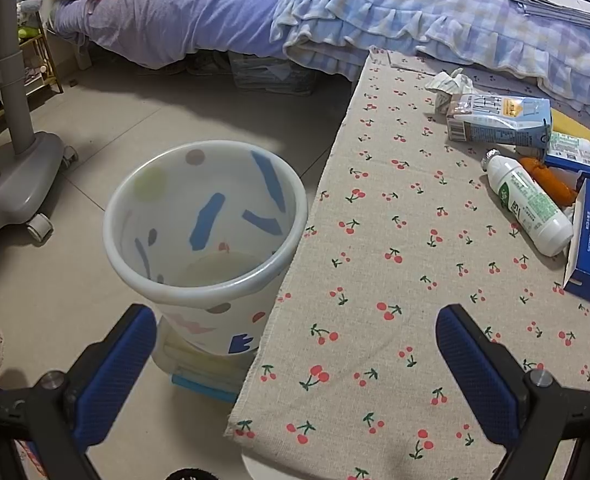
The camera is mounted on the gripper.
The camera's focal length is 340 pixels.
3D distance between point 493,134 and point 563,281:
0.165 m
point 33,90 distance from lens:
1.064 m
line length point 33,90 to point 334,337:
1.651 m
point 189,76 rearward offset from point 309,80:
0.160 m
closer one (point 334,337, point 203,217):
Point 334,337
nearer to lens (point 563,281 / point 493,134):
Point 563,281
